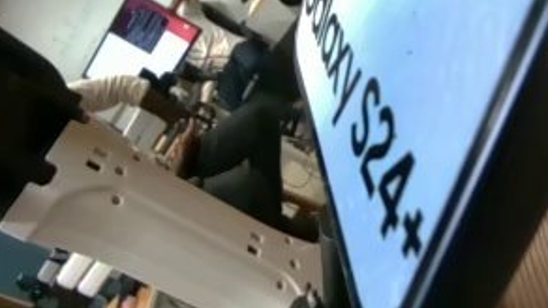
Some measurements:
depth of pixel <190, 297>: 39.0 centimeters
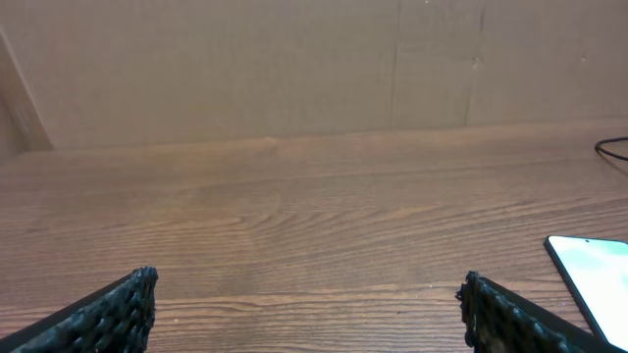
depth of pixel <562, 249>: 31.4 centimeters
